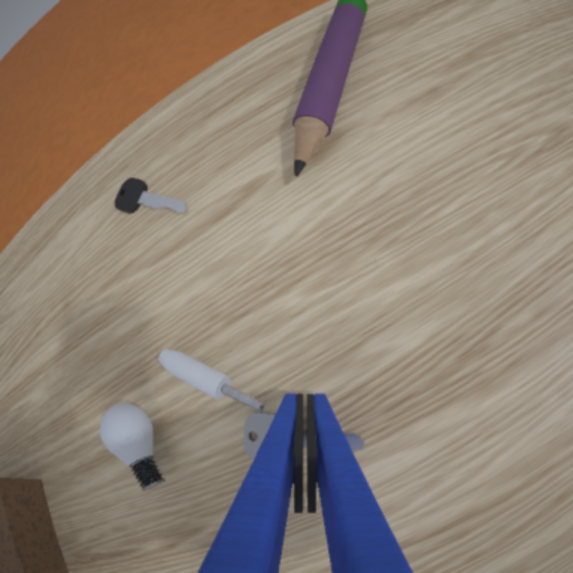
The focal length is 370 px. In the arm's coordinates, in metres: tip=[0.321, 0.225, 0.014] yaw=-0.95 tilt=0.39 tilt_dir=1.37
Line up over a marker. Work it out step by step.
Marker: pixel (327, 79)
Going straight down, the gripper lands at: (310, 414)
Gap right in the picture ≈ 0.012 m
Gap up in the picture ≈ 0.138 m
Picture right, in the arm's axes = (cos(yaw), sin(yaw)) = (cos(-0.95), sin(-0.95)) = (0.582, -0.813)
Picture up, in the arm's axes = (-sin(yaw), cos(yaw)) = (0.813, 0.582)
Move = gap right * picture right + gap up * picture up = 0.012 * (0.582, -0.813) + 0.138 * (0.813, 0.582) = (0.119, 0.071) m
Goal = tip + move = (0.321, 0.225) + (0.119, 0.071) = (0.440, 0.296) m
Distance to move = sqrt(0.119^2 + 0.071^2) = 0.139 m
Lined up before the move (within 0.02 m)? 0.139 >= 0.02, so no
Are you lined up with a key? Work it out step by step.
Key: pixel (141, 196)
Going straight down, the gripper lands at: (310, 414)
Gap right in the picture ≈ -0.091 m
Gap up in the picture ≈ 0.102 m
Picture right, in the arm's axes = (cos(yaw), sin(yaw)) = (cos(-0.95), sin(-0.95)) = (0.582, -0.813)
Picture up, in the arm's axes = (-sin(yaw), cos(yaw)) = (0.813, 0.582)
Move = gap right * picture right + gap up * picture up = -0.091 * (0.582, -0.813) + 0.102 * (0.813, 0.582) = (0.030, 0.133) m
Goal = tip + move = (0.321, 0.225) + (0.030, 0.133) = (0.351, 0.358) m
Distance to move = sqrt(0.030^2 + 0.133^2) = 0.136 m
Lined up (within 0.02 m)? 0.136 >= 0.02, so no
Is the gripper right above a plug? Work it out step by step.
Plug: pixel (205, 378)
Going straight down, the gripper lands at: (310, 414)
Gap right in the picture ≈ -0.039 m
Gap up in the picture ≈ 0.013 m
Picture right, in the arm's axes = (cos(yaw), sin(yaw)) = (cos(-0.95), sin(-0.95)) = (0.582, -0.813)
Picture up, in the arm's axes = (-sin(yaw), cos(yaw)) = (0.813, 0.582)
Move = gap right * picture right + gap up * picture up = -0.039 * (0.582, -0.813) + 0.013 * (0.813, 0.582) = (-0.012, 0.039) m
Goal = tip + move = (0.321, 0.225) + (-0.012, 0.039) = (0.309, 0.264) m
Distance to move = sqrt((-0.012)^2 + 0.039^2) = 0.041 m
Lined up (within 0.02 m)? 0.041 >= 0.02, so no
